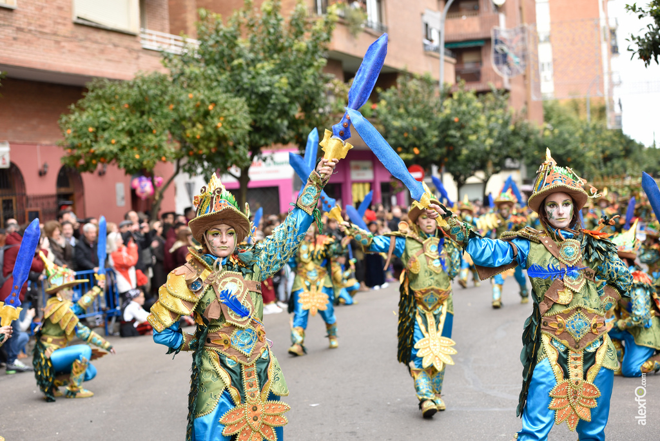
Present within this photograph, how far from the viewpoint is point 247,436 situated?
12.1 feet

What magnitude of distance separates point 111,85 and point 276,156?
451 inches

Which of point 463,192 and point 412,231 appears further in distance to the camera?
point 463,192

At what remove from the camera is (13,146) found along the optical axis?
1538 cm

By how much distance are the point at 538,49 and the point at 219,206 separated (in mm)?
18260

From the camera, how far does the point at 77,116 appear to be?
41.7 feet

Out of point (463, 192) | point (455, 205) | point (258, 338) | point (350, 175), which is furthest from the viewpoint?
point (463, 192)

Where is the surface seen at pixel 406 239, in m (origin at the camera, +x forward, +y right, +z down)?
(6.50, 0.74, 0.18)

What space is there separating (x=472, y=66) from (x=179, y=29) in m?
25.3

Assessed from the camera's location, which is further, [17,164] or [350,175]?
[350,175]

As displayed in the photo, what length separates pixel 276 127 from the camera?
51.5ft

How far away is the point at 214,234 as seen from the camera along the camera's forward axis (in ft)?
12.6

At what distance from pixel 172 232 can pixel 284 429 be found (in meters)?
6.79

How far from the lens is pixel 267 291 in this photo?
13023 mm

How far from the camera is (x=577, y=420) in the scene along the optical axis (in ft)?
13.0

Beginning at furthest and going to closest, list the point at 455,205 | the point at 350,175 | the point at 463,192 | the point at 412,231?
the point at 463,192 → the point at 350,175 → the point at 455,205 → the point at 412,231

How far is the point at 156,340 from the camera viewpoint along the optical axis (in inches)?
144

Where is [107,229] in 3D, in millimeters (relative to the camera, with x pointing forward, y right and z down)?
(11602, -3866, 151)

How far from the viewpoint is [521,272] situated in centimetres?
1219

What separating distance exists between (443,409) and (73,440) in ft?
10.7

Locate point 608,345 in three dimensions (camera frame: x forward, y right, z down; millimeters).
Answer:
(4145, 1725, 774)

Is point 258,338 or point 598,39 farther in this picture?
point 598,39

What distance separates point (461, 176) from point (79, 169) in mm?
18506
